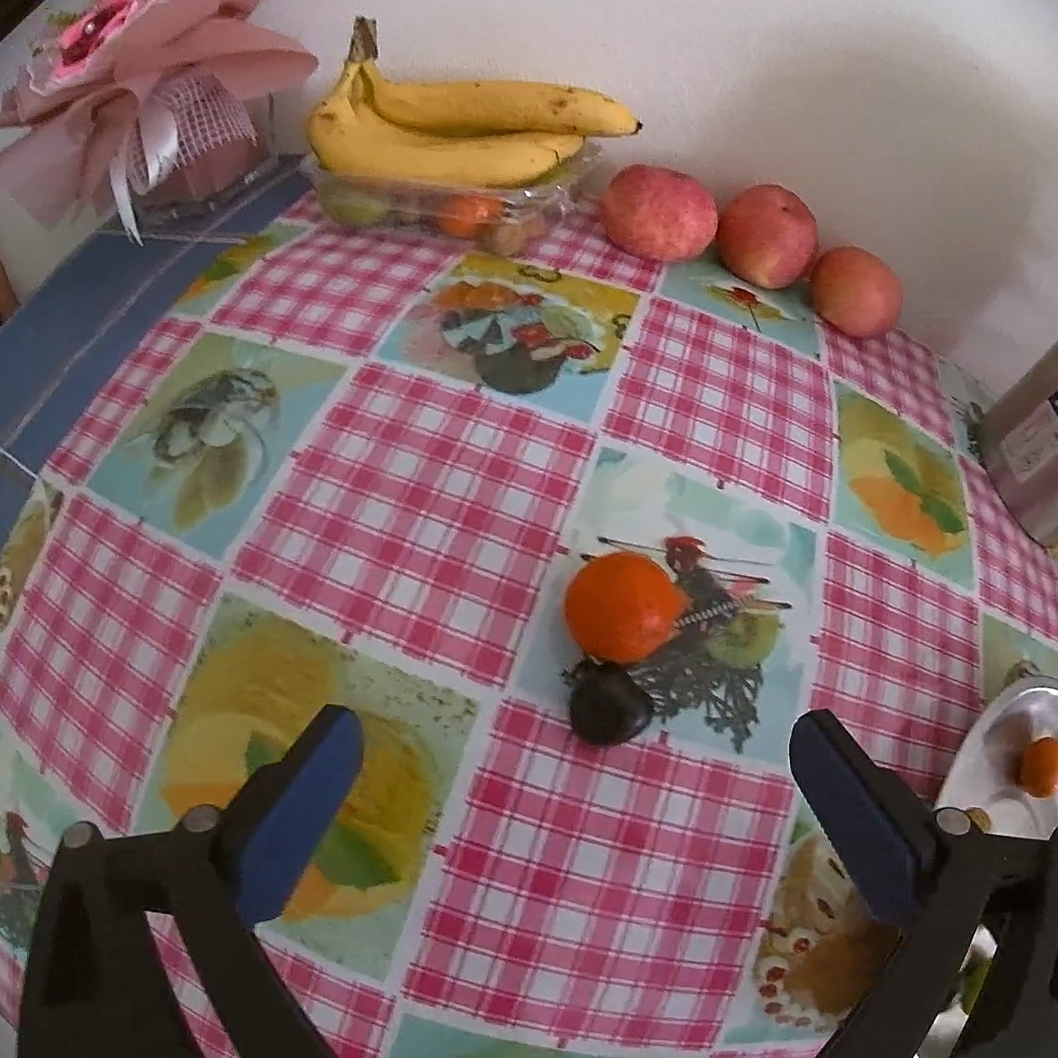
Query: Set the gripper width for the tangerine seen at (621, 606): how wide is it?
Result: 39mm
